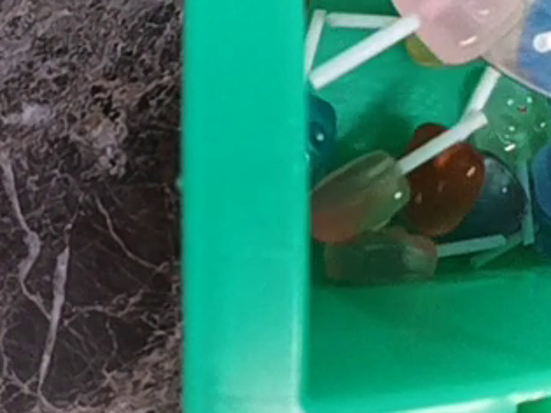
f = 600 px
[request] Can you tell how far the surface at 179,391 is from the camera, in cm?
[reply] 16.8 centimetres.
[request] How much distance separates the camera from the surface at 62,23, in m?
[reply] 0.162 metres.
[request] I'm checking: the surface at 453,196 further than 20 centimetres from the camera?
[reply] No.
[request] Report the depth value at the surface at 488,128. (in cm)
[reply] 14.2 centimetres.
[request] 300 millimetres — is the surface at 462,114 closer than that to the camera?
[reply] Yes.
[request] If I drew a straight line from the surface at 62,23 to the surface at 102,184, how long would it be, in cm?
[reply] 4.9 centimetres.
